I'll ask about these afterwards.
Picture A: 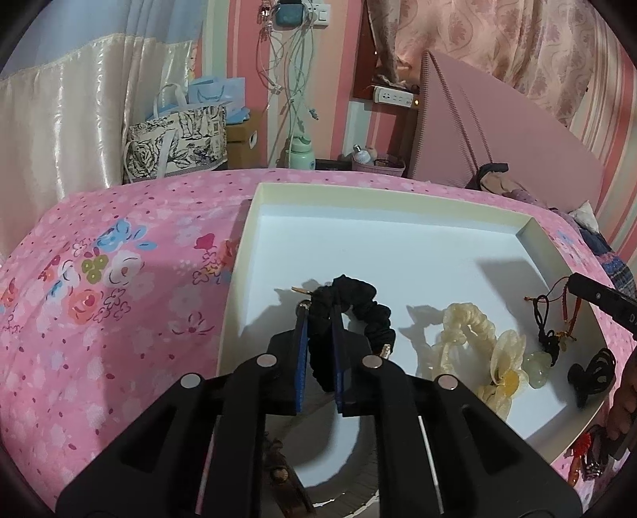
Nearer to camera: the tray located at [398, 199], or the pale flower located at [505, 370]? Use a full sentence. Comparing the tray located at [398, 199] and the pale flower located at [505, 370], the smaller distance from the camera belongs to the pale flower.
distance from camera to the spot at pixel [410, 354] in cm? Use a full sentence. The camera is separated from the spot at pixel [410, 354] by 13.4 cm.
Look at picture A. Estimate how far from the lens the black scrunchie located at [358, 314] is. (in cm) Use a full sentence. The black scrunchie located at [358, 314] has a depth from the camera of 13.7 cm.
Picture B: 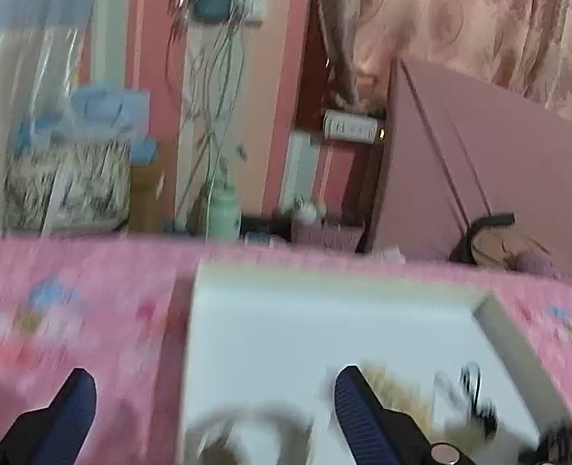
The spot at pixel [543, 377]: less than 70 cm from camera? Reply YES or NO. YES.
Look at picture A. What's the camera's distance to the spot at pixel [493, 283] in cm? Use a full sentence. The spot at pixel [493, 283] lies at roughly 18.1 cm from the camera.
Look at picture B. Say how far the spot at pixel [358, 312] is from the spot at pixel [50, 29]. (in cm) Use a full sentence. The spot at pixel [358, 312] and the spot at pixel [50, 29] sit about 91.6 cm from each other.
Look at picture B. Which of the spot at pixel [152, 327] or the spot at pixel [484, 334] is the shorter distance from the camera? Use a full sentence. The nearer to the camera, of the spot at pixel [152, 327] and the spot at pixel [484, 334], is the spot at pixel [152, 327].
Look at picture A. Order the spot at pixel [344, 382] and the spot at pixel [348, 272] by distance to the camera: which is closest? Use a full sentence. Of the spot at pixel [344, 382] and the spot at pixel [348, 272], the camera is closer to the spot at pixel [344, 382].
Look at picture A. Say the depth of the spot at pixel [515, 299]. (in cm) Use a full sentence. The spot at pixel [515, 299] is at a depth of 17.0 cm.
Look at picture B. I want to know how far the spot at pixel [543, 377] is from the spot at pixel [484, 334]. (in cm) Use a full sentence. The actual distance between the spot at pixel [543, 377] and the spot at pixel [484, 334] is close to 9.5 cm.
